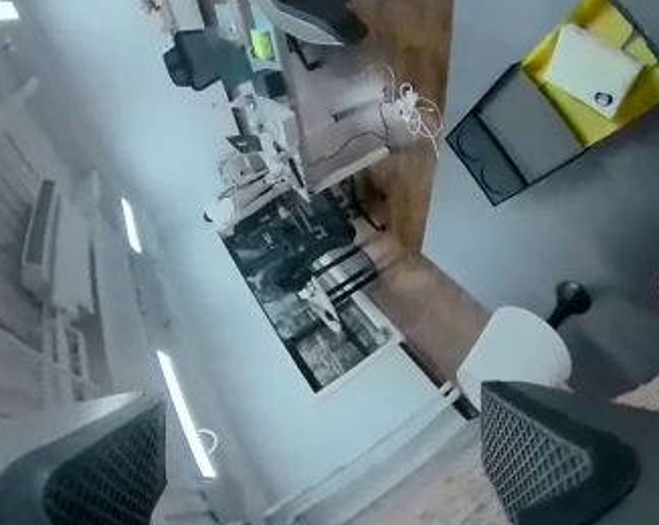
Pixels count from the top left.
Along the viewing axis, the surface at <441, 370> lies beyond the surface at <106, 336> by 1.42 m.
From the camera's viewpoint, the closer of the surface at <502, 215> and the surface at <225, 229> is the surface at <502, 215>.
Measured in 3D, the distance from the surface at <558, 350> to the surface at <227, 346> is 4.14 m.
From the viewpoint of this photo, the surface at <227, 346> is 4.07 m away.
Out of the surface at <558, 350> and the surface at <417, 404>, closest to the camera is the surface at <558, 350>.
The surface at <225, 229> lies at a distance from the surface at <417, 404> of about 4.01 m.
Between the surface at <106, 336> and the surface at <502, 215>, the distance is 2.81 m.
